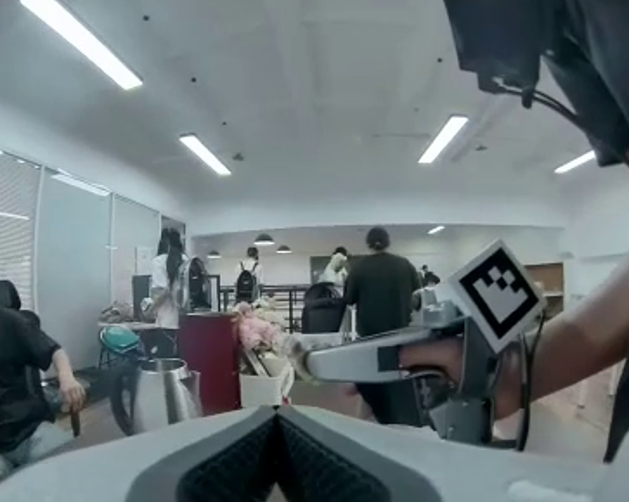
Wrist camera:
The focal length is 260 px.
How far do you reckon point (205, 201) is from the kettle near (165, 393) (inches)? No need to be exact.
roughly 206 inches

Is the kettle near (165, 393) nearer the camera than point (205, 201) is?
yes

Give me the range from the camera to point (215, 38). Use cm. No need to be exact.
roughly 246 centimeters

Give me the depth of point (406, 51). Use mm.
roughly 2796 millimeters

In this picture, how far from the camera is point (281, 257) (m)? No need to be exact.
roughly 5.44 meters

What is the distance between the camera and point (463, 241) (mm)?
roughly 5312 millimeters

